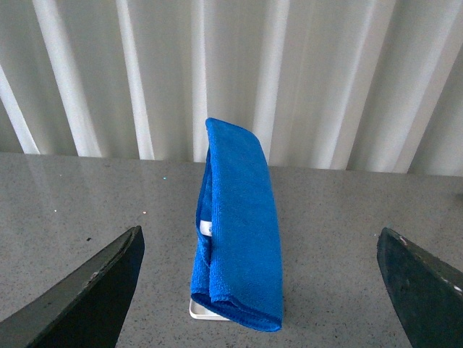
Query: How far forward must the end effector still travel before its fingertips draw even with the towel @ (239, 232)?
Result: about 16.4 centimetres
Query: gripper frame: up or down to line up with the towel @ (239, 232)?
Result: down
